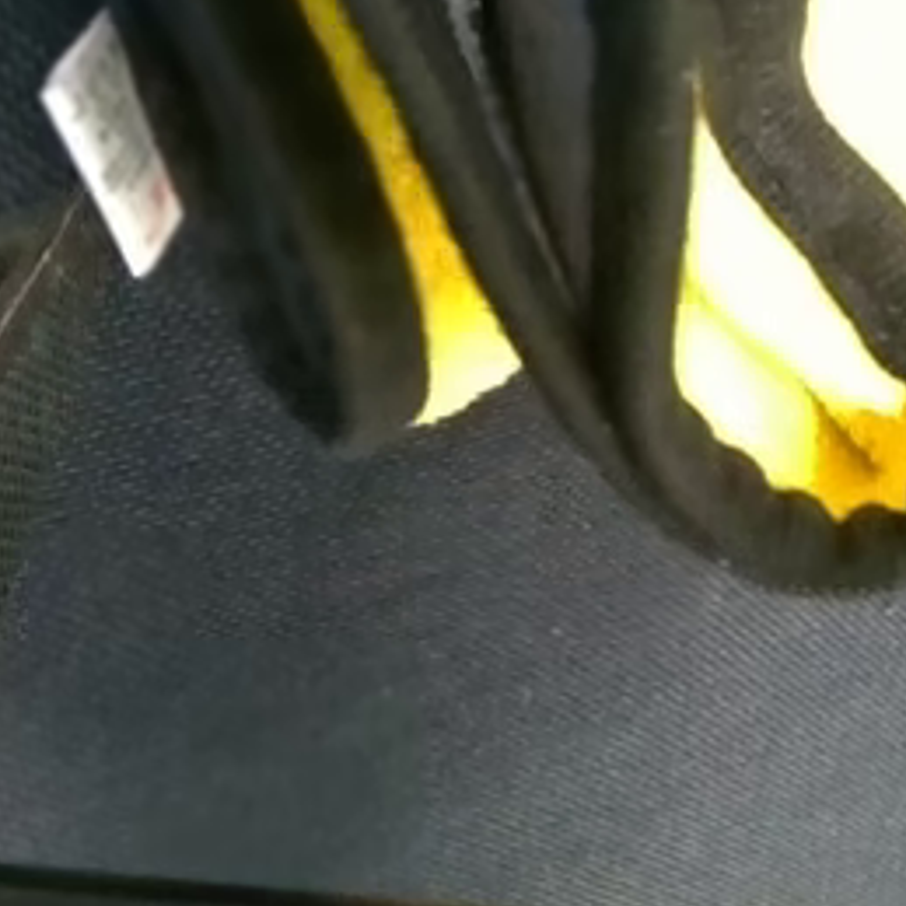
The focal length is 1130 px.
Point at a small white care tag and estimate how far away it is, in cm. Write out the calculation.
Pixel: (89, 96)
Edge pixels: (73, 47), (153, 267)
Apparent size = √((153 − 73)² + (267 − 47)²) = 234 px
True size ≈ 2.5 cm
Depth = focal length × true size ÷ apparent size = 1130 × 2.5 ÷ 234 = 12.1 cm
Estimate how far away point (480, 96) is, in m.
0.10
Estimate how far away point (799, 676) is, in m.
0.21
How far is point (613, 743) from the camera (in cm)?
19.6
